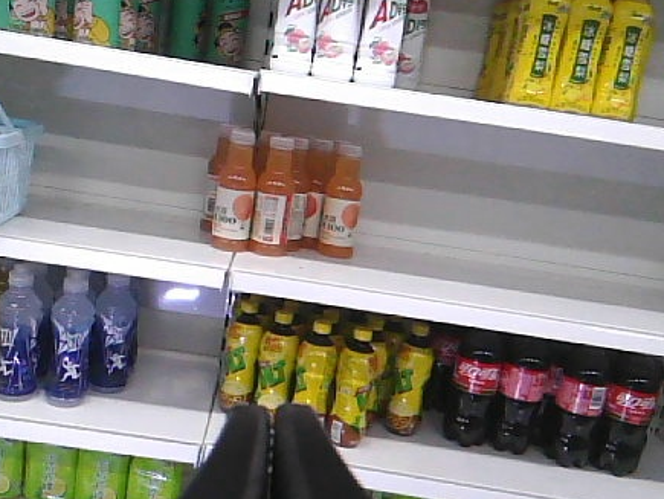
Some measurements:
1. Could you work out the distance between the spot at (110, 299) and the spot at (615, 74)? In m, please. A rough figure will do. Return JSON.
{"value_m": 0.9}
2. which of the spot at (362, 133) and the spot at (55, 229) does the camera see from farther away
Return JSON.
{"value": "spot at (362, 133)"}
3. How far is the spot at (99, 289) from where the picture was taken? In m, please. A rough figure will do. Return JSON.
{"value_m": 1.3}
